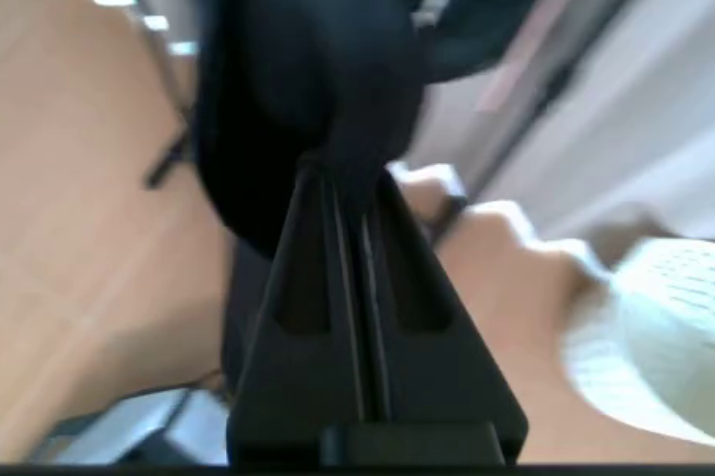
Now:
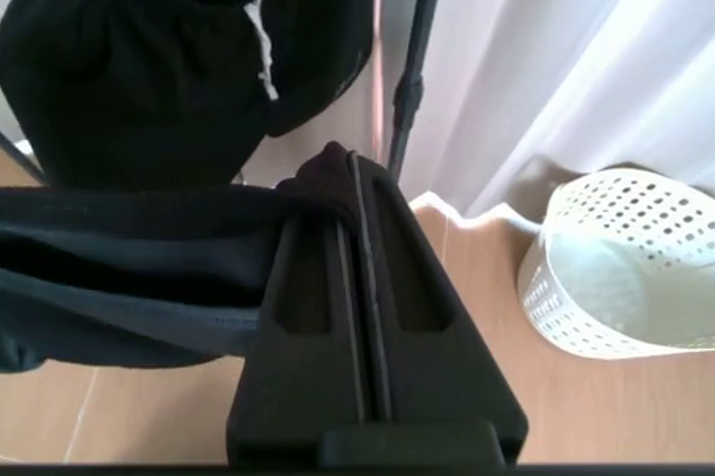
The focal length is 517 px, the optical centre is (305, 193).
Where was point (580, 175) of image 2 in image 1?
[673, 236]
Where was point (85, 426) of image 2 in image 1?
[120, 291]
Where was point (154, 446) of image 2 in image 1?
[171, 334]
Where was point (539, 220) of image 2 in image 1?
[610, 268]
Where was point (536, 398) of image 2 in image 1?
[540, 432]
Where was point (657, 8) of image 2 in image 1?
out of view
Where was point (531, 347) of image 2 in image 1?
[553, 385]
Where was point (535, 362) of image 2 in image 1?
[551, 399]
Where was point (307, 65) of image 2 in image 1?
[467, 23]
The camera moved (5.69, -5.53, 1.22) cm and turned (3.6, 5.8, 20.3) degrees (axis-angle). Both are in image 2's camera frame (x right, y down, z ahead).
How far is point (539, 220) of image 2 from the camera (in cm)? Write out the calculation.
Match in image 1: (610, 268)
Lens distortion: small
With the camera's turn undone = (610, 268) rotated by (-3.6, -5.8, -20.3) degrees = (557, 199)
Shift in y = 199 - 220 = -21 px
Pixels from centre = 199 - 193 = 6 px
Depth = (focal length · move down - pixels from centre · move ahead) / shift = (517 · (-5.53) - 6 · 1.22) / (-21) = (-2859.01 - 7.32) / (-21) = -2866.33 / (-21) = 136.5 cm
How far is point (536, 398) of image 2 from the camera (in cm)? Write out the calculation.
Match in image 1: (540, 432)
Lens distortion: small
With the camera's turn undone = (540, 432) rotated by (-3.6, -5.8, -20.3) degrees = (557, 373)
Shift in y = 373 - 398 = -25 px
Pixels from centre = 373 - 193 = 180 px
Depth = (focal length · move down - pixels from centre · move ahead) / shift = (517 · (-5.53) - 180 · 1.22) / (-25) = (-2859.01 - 219.6) / (-25) = -3078.61 / (-25) = 123.1 cm
